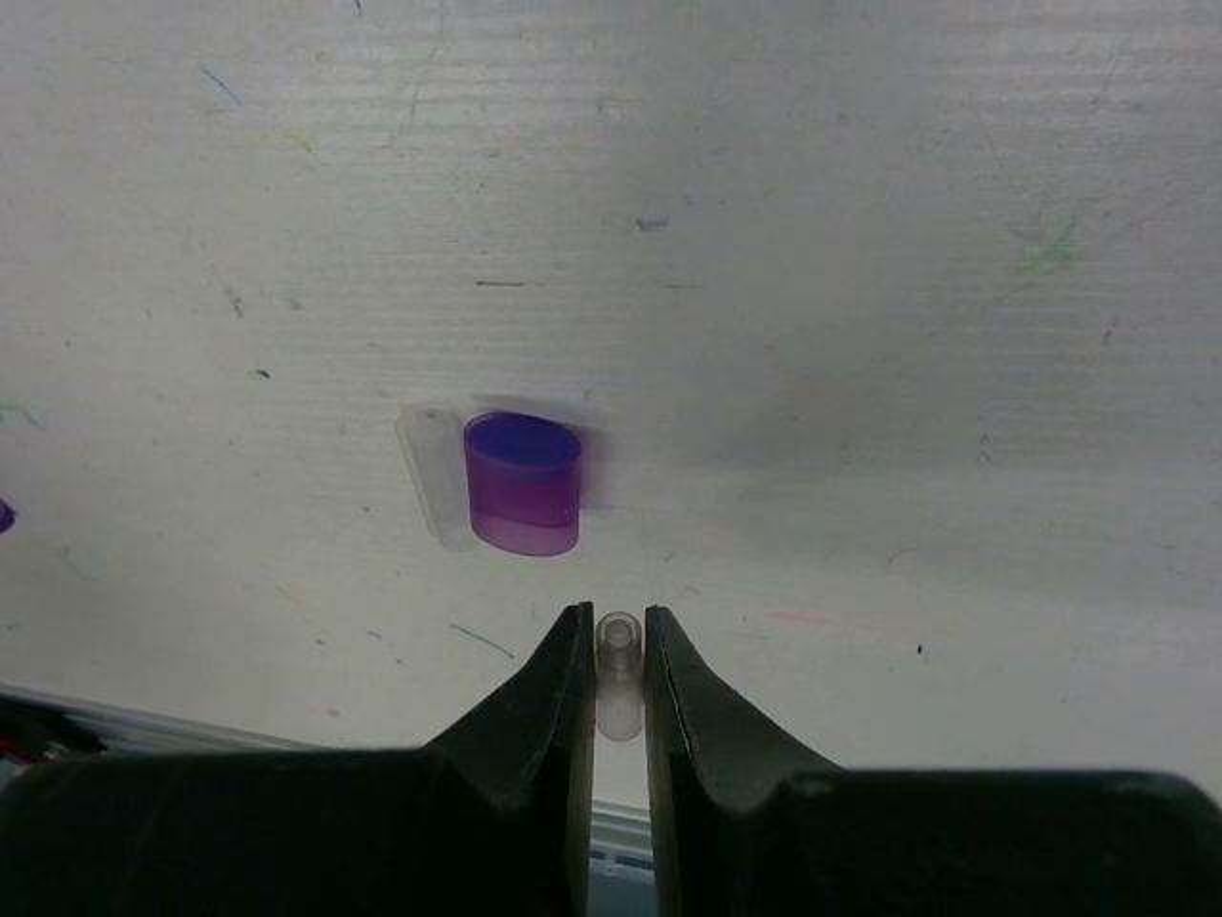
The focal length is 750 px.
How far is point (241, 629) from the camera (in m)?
0.289
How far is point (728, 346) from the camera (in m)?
0.140
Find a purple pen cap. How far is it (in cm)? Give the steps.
Location: (524, 459)
Endpoints: (468, 484), (579, 484)
Size in the image = 579 - 468 = 111 px
Real size ≈ 2.5 cm
Depth = focal length * real size / size in the image = 750 * 2.5 / 111 = 16.9 cm
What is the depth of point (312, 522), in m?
0.219
